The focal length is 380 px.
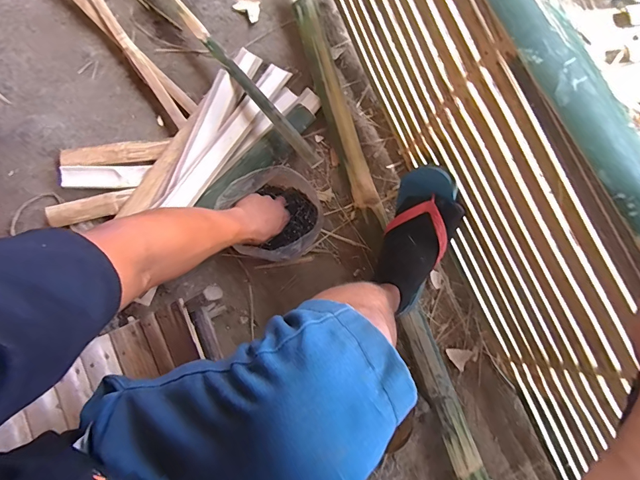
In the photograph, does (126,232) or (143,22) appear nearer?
(126,232)

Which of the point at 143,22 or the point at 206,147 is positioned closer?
the point at 206,147

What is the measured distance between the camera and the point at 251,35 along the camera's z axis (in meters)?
0.816

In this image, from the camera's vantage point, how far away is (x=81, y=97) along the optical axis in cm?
81.8

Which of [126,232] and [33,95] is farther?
[33,95]

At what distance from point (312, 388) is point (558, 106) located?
1.143 ft

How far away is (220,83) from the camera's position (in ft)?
2.439

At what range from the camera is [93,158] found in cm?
74.8

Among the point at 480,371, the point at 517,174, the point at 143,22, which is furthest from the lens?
the point at 143,22

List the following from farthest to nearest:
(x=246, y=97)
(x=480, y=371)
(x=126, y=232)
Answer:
1. (x=246, y=97)
2. (x=480, y=371)
3. (x=126, y=232)

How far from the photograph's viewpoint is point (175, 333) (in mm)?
564

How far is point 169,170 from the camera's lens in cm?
72.2

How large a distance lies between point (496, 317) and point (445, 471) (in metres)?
0.286

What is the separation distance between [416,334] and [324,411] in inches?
19.23

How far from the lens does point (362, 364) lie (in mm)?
232

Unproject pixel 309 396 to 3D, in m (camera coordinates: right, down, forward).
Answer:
(-0.006, 0.091, 0.223)

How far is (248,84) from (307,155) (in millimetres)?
189

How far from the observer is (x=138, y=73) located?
80.3 centimetres

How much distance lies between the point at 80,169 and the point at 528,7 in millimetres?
752

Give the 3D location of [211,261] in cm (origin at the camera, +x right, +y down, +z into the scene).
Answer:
(-20.6, 4.0, 73.2)

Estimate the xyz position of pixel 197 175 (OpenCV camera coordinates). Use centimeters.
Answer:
(-22.6, -11.9, 70.7)

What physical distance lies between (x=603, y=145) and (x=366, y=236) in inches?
16.47

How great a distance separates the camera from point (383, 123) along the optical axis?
76.1 cm
